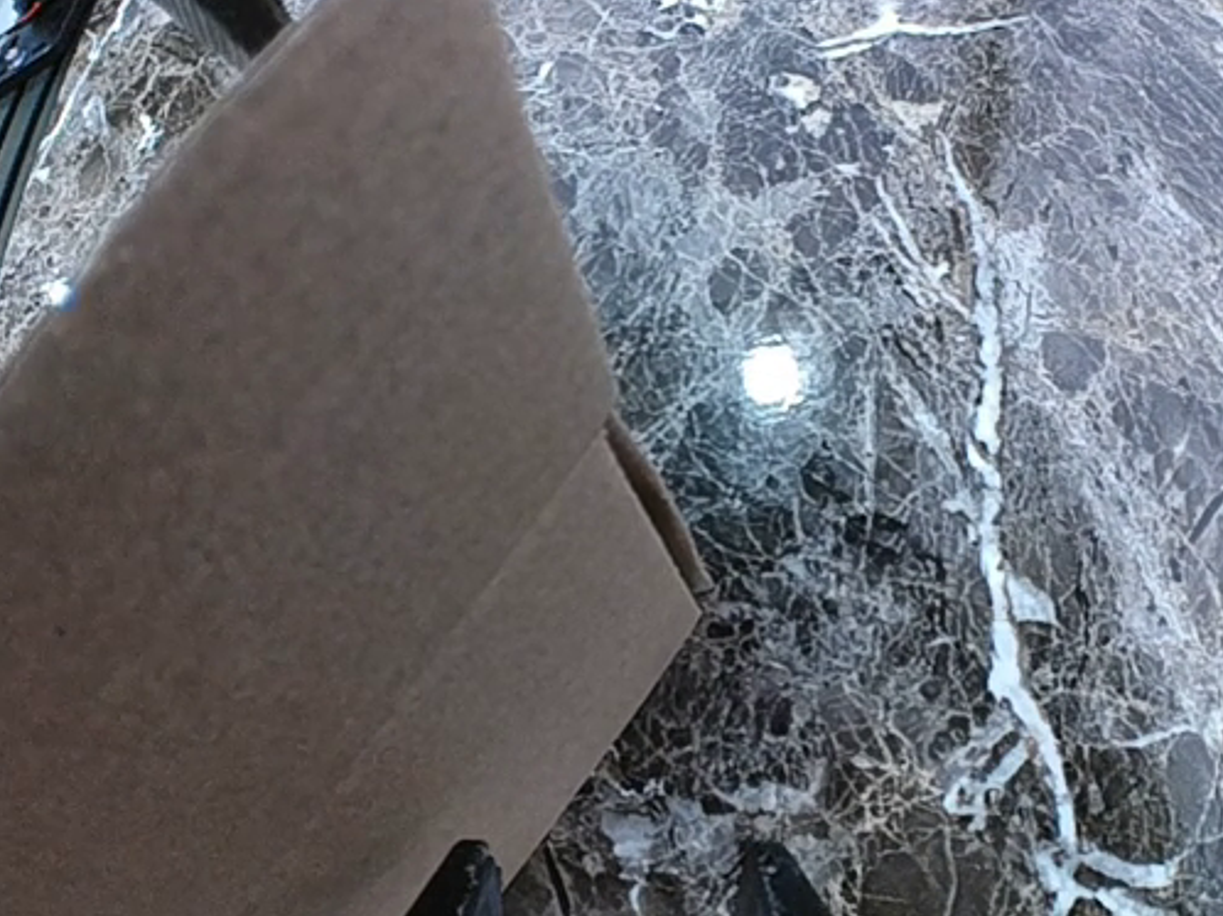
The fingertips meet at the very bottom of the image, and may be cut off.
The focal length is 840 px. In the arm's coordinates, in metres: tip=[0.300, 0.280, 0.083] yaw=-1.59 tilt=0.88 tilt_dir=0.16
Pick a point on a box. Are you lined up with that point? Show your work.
Box: at (293, 578)
Where the gripper would land, going straight down: (697, 846)
Offset right in the picture ≈ -0.012 m
Offset up in the picture ≈ 0.025 m
Picture right, in the arm's axes = (cos(yaw), sin(yaw)) = (cos(-1.59), sin(-1.59)) = (-0.019, -1.000)
Picture up, in the arm's axes = (-sin(yaw), cos(yaw)) = (1.000, -0.019)
Move = offset right · picture right + offset up · picture up = -0.012 · (-0.019, -1.000) + 0.025 · (1.000, -0.019) = (0.025, 0.012) m
Goal = tip + move = (0.300, 0.280) + (0.025, 0.012) = (0.325, 0.292) m
Distance to move = √(0.025² + 0.012²) = 0.028 m
Lined up (within 0.02 m)? 0.028 ≥ 0.02, so no
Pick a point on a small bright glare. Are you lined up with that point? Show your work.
Small bright glare: at (769, 369)
Where the gripper would land, going straight down: (697, 846)
Offset right in the picture ≈ 0.020 m
Offset up in the picture ≈ 0.105 m
Picture right, in the arm's axes = (cos(yaw), sin(yaw)) = (cos(-1.59), sin(-1.59)) = (-0.019, -1.000)
Picture up, in the arm's axes = (-sin(yaw), cos(yaw)) = (1.000, -0.019)
Move = offset right · picture right + offset up · picture up = 0.020 · (-0.019, -1.000) + 0.105 · (1.000, -0.019) = (0.105, -0.022) m
Goal = tip + move = (0.300, 0.280) + (0.105, -0.022) = (0.405, 0.258) m
Distance to move = √(0.105² + (-0.022)²) = 0.107 m
Lined up (within 0.02 m)? 0.107 ≥ 0.02, so no
